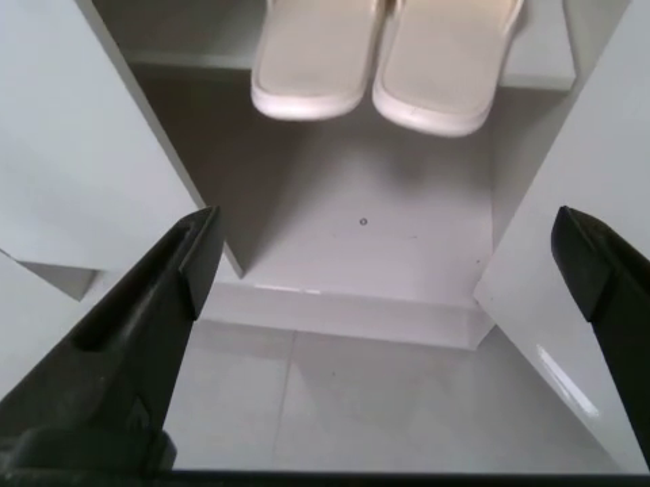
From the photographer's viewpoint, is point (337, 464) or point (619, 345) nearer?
point (619, 345)

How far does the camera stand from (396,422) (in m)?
0.437

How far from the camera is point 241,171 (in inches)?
18.35

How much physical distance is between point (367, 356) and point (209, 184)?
0.246 meters

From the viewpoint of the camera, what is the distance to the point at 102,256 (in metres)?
0.424

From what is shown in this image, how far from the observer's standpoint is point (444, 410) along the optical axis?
0.439 metres

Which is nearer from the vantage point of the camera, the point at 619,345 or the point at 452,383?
the point at 619,345

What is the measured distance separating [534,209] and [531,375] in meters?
0.256

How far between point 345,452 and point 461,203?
26.5 centimetres

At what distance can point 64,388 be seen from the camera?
70mm

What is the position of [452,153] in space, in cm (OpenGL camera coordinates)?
(13.1, 9.2, -44.3)

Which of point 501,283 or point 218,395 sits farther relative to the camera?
point 218,395

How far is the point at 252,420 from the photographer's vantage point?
450mm

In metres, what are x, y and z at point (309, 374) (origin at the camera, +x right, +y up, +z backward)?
(-0.015, -0.137, -0.468)

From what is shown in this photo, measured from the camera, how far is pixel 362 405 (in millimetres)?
448

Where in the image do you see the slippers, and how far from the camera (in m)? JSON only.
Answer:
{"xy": [383, 54], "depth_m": 0.241}

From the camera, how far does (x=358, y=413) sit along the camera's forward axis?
1.456ft

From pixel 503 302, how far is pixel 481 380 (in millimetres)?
147
